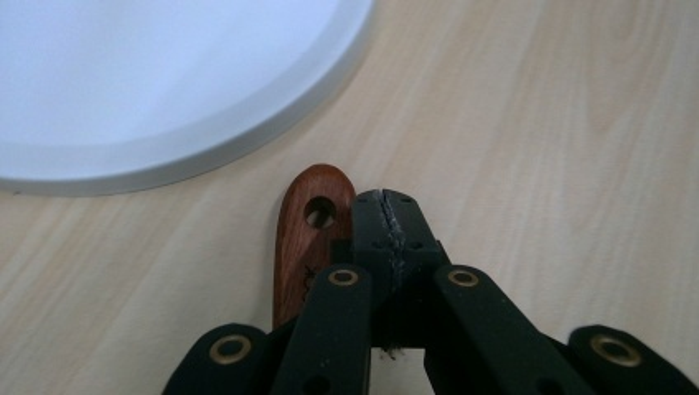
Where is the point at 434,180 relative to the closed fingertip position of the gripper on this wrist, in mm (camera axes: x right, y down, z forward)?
(20, -14, 13)

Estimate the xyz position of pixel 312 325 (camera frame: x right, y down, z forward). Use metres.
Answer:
(-0.006, 0.021, 0.058)

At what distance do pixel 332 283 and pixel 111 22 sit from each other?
12.9cm

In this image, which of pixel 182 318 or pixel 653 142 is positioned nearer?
pixel 182 318

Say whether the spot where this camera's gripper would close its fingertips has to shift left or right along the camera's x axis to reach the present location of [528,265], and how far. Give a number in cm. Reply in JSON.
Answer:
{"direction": "right", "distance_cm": 5.0}

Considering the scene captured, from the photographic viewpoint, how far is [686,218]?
0.421 feet

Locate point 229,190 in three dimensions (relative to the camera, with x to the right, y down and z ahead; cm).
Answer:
(-4.0, -0.3, 12.1)

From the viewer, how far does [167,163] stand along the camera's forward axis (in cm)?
11.2

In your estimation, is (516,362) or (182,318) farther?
(182,318)

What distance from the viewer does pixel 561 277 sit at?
0.119 meters

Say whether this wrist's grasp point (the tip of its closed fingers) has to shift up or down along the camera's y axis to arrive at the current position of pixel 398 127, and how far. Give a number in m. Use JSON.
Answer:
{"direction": "up", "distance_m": 0.034}

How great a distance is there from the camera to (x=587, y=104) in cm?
14.1

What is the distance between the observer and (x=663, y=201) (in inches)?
5.11

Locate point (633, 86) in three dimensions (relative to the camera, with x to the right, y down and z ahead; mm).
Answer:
(117, -46, 146)

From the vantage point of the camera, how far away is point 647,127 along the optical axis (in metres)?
0.140

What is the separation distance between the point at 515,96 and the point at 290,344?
0.130 meters

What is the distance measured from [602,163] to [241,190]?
0.133 meters

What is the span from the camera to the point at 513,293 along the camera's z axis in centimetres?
11.6

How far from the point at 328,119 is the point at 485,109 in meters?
0.060

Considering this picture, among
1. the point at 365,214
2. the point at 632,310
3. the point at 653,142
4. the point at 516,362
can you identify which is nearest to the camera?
the point at 516,362

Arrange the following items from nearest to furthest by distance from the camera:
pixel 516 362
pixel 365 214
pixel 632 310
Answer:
pixel 516 362
pixel 365 214
pixel 632 310

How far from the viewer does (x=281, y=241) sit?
3.67 inches

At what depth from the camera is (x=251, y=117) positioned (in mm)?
119

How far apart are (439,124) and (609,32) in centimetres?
9.3

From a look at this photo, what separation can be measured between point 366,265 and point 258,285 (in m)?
0.049

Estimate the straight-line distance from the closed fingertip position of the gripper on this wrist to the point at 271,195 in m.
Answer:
0.038

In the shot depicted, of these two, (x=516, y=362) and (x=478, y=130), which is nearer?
(x=516, y=362)
